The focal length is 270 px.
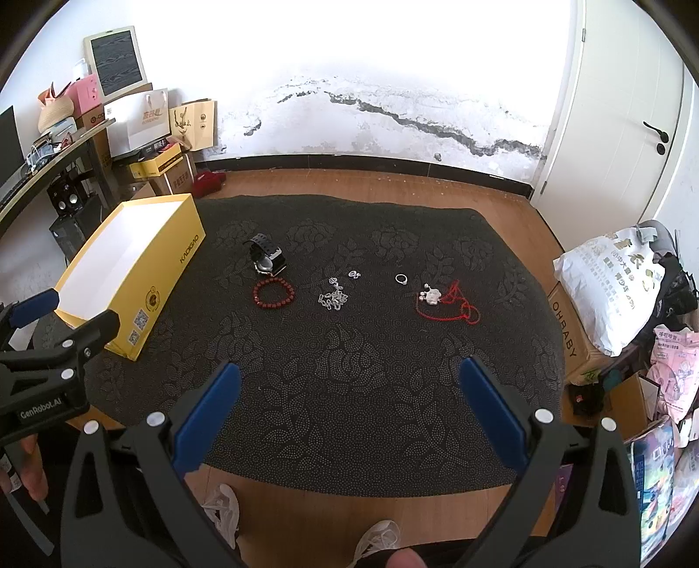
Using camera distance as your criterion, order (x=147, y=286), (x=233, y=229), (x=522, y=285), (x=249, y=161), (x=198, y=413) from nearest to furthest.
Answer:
1. (x=198, y=413)
2. (x=147, y=286)
3. (x=522, y=285)
4. (x=233, y=229)
5. (x=249, y=161)

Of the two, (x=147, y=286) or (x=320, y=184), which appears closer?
(x=147, y=286)

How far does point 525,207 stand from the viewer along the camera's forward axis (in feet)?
4.946

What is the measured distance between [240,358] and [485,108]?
1758mm

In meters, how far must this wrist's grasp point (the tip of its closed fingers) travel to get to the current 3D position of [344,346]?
0.232

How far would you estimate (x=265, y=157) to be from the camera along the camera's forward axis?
1.601m

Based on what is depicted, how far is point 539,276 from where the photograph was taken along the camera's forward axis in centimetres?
109.3

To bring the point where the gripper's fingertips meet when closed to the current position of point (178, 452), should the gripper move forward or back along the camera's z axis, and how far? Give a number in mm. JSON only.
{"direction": "back", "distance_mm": 74}

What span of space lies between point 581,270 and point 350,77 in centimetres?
147.3

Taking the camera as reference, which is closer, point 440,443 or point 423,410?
point 440,443

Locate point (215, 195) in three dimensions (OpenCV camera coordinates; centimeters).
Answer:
(-85.8, -56.8, 146.4)

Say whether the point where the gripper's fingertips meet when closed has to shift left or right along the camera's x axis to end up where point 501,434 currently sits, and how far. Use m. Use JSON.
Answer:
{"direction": "right", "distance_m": 0.050}

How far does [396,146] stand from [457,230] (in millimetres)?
1226

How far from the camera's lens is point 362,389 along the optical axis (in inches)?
12.49

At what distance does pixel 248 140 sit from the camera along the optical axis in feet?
4.936

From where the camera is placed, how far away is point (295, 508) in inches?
19.87

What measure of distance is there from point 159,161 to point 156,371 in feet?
4.458

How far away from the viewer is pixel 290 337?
0.362 metres

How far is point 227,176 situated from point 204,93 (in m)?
0.649

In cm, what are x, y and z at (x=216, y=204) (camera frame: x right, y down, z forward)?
(-33.6, -20.4, 58.4)

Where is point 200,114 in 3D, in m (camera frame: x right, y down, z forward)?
(-0.950, -1.074, 1.223)

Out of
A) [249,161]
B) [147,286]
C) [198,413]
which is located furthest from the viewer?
[249,161]

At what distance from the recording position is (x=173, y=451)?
2.18 inches

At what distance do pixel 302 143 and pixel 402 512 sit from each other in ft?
6.156

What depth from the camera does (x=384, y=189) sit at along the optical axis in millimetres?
1501

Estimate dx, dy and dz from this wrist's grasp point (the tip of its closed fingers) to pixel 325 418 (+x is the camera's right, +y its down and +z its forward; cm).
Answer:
(-3.3, 12.1, 16.1)
